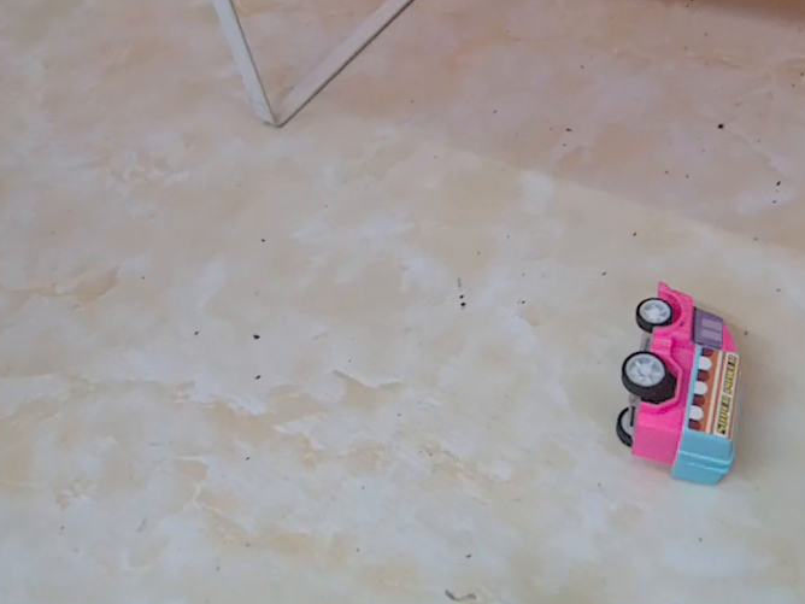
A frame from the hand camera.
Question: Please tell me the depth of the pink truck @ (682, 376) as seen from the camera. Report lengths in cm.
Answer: I'd say 23.5 cm.

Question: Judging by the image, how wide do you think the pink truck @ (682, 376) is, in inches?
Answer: Somewhere near 1.3 in.

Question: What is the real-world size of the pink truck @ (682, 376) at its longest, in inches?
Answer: I'd say 1.9 in.

